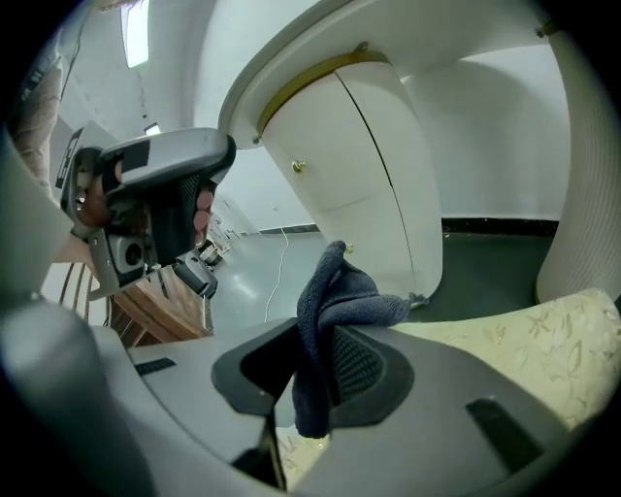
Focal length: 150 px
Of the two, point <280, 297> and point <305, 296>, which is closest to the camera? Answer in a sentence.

Point <280, 297> and point <305, 296> differ in depth, and the closer of them is point <305, 296>.

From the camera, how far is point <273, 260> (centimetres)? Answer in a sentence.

The distance from the camera to point <273, 260> is 150.9 cm.

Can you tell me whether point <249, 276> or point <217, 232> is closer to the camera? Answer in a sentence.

Comparing how far point <249, 276> and point <217, 232> are from the camera, the nearer is point <249, 276>.

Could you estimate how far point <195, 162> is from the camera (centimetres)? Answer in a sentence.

The range from the camera to point <195, 162> is 6.7 cm.

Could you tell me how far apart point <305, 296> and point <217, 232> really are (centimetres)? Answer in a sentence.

The real-world distance between point <305, 296> and point <217, 232> is approximately 419.3 cm.

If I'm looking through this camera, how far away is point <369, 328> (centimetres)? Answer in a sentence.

In this image, the depth of point <369, 328> is roughly 8.7 cm.

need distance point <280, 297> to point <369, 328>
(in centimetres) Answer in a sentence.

Point <280, 297> and point <369, 328> sit about 98.5 cm from each other.

